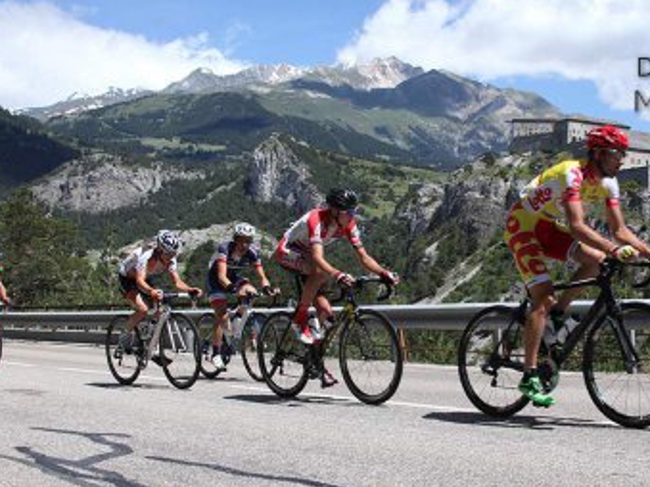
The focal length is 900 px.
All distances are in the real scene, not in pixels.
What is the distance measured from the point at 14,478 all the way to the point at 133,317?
22.4 feet

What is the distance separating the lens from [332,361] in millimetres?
8795

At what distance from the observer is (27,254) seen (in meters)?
71.8

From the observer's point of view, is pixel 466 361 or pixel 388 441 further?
pixel 466 361

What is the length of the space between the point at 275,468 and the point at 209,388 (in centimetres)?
550

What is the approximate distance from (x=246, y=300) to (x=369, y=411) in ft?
11.0

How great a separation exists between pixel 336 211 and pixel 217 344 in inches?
128

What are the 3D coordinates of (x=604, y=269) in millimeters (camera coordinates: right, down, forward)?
(1932, 180, 6037)

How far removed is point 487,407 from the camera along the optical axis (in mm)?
6920

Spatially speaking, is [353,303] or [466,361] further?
[353,303]

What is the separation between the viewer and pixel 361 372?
326 inches

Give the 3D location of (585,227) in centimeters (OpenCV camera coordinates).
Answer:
(178, -11, 598)

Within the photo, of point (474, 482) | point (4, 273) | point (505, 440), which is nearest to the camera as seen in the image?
point (474, 482)

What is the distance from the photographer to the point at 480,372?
23.2ft

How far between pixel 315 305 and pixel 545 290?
3.05 meters

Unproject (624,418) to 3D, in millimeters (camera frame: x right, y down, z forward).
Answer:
(2112, 1242, 6172)

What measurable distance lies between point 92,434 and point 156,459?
1340mm

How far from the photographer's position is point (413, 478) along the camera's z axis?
14.9 ft

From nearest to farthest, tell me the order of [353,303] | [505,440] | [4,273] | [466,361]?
[505,440] → [466,361] → [353,303] → [4,273]

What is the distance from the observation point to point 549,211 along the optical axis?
631 centimetres

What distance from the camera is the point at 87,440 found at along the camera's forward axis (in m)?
6.29

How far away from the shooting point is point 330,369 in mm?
8884

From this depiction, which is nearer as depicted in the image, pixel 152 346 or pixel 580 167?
pixel 580 167
